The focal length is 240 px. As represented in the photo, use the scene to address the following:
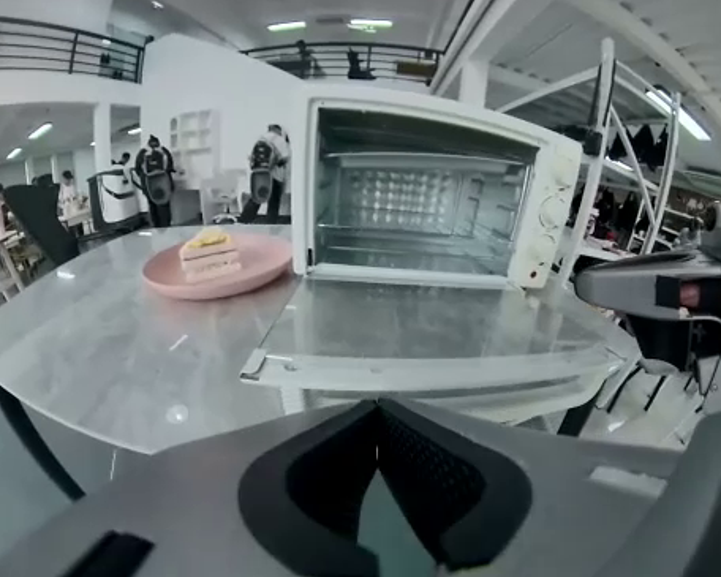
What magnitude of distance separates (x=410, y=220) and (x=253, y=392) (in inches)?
18.95

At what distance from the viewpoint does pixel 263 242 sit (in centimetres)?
44.6

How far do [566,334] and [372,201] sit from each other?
0.46m

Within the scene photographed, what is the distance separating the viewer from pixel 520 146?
263mm

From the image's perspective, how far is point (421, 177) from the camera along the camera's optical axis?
0.50 m

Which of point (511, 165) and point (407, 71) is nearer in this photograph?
point (511, 165)

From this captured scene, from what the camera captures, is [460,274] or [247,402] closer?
[247,402]

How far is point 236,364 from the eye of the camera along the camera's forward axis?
210 mm

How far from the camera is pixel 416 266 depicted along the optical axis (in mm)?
385

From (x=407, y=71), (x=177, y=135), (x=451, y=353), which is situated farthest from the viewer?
(x=407, y=71)

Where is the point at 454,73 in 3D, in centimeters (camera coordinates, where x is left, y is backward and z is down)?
(-119.9, -233.7, -284.3)

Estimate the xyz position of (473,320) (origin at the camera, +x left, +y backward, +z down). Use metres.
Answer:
(-0.151, -0.298, 0.043)

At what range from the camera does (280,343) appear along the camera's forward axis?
240mm

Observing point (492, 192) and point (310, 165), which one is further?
point (492, 192)

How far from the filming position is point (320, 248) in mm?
358

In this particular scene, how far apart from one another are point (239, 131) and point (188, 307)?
403.8 centimetres

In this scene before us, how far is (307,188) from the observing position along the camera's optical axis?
288 mm

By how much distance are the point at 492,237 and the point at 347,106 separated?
329mm

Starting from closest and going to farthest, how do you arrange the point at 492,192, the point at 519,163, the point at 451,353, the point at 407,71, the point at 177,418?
the point at 177,418
the point at 451,353
the point at 519,163
the point at 492,192
the point at 407,71

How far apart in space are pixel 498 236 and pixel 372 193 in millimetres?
288

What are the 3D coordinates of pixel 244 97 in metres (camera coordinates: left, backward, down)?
(1.807, -2.842, -2.862)

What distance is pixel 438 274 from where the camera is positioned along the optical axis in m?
0.36

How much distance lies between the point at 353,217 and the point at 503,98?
154.89 inches
